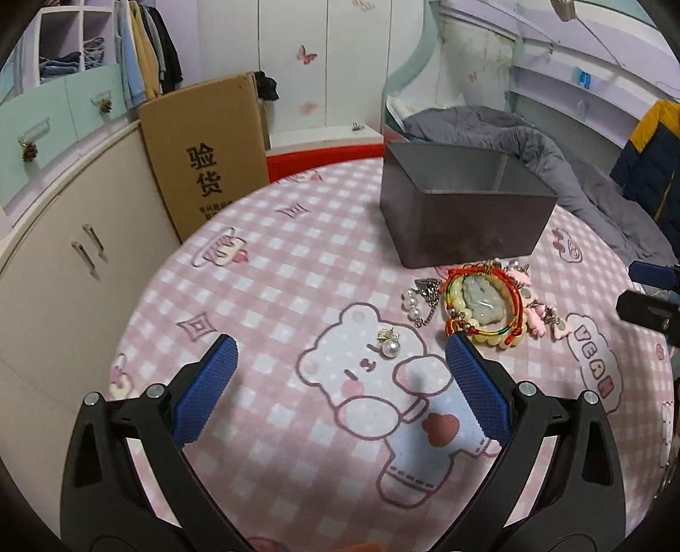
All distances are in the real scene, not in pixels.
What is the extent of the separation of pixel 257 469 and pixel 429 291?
0.155 meters

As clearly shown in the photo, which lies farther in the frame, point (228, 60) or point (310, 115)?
point (310, 115)

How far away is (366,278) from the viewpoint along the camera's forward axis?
19.0 cm

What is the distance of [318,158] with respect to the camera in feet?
4.278

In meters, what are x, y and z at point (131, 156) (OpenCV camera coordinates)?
(-0.720, -0.361, 0.629)

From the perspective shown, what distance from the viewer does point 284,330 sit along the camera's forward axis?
159 millimetres

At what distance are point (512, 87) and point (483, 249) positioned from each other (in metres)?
2.275

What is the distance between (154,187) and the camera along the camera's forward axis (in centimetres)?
81.0

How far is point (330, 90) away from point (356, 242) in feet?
5.063

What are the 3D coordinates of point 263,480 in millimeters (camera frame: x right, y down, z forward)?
(-39, 108, 92)

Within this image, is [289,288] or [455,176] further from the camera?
[455,176]

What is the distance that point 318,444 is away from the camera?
0.355 feet

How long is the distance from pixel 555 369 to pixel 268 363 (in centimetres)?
19.3

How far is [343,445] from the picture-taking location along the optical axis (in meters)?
0.108

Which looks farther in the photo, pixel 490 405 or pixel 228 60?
pixel 228 60

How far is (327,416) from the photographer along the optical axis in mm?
120

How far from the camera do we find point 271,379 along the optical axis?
13.4 centimetres

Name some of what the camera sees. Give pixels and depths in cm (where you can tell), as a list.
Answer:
- dark grey open box (463, 208): 16.1 cm
- cardboard box (204, 157): 81.6 cm
- pearl chain (419, 304)
- jade pendant (483, 297): 16.7 cm
- pink checked tablecloth (298, 272): 19.4 cm
- bow (390, 343): 15.1 cm
